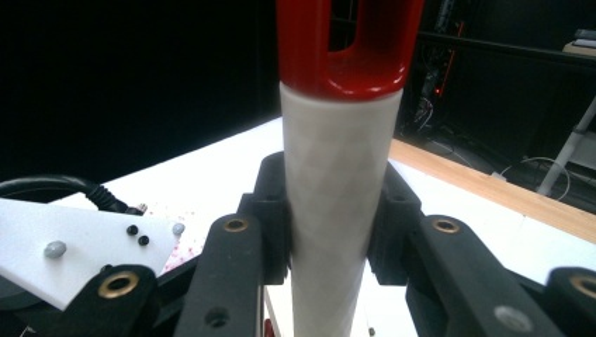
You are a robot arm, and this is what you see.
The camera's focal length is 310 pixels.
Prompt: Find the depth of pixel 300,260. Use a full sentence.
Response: Along the camera's viewing axis, pixel 300,260 is 8.6 cm out.

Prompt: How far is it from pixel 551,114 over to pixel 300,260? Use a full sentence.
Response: The direct distance between pixel 551,114 and pixel 300,260 works out to 171.3 cm.

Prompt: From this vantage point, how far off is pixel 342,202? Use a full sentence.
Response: Along the camera's viewing axis, pixel 342,202 is 7.1 cm out.

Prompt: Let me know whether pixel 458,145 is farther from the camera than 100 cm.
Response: yes

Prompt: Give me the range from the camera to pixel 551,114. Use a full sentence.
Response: The distance from the camera to pixel 551,114 is 134.6 cm.

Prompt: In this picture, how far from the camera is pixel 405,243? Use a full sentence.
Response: In camera coordinates, pixel 405,243 has a depth of 7.8 cm.

